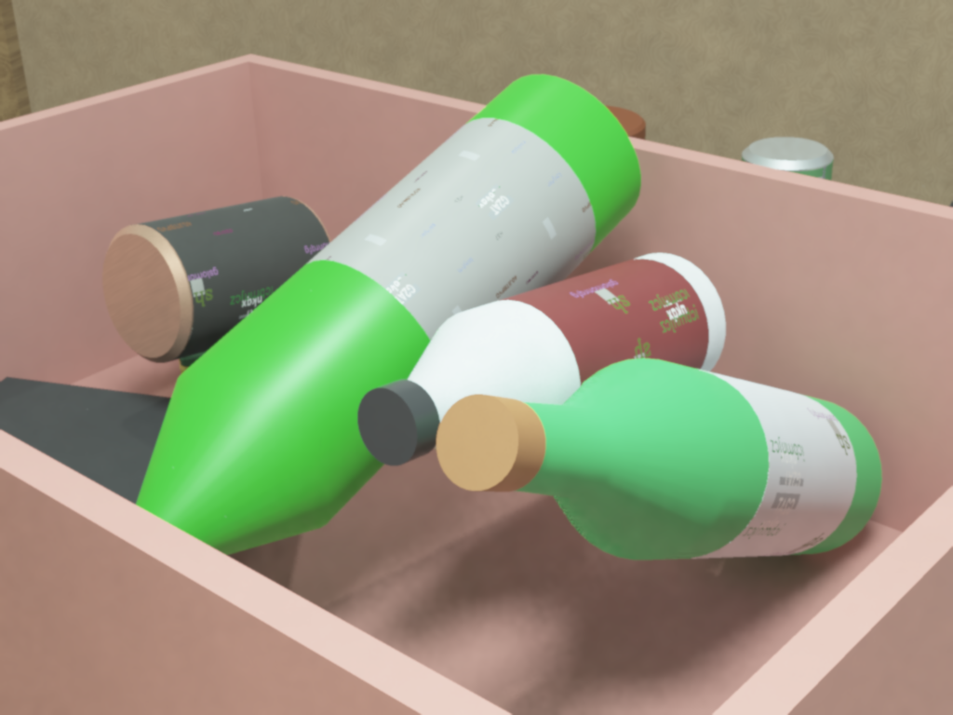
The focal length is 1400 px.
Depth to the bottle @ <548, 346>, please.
~54.6 cm
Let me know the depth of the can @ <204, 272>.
~71.8 cm
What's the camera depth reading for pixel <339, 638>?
~36.6 cm
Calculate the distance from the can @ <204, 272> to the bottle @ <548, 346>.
~24.3 cm
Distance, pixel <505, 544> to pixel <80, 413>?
~25.1 cm
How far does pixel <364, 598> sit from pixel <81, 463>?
~17.3 cm
